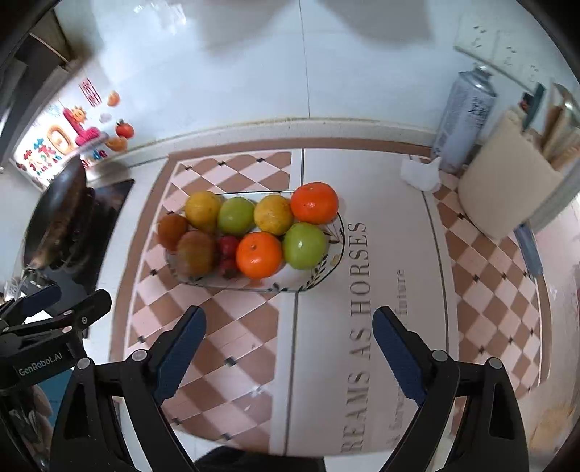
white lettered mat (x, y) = (362, 290)
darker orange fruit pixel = (172, 230)
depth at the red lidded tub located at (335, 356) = no red lidded tub in this image
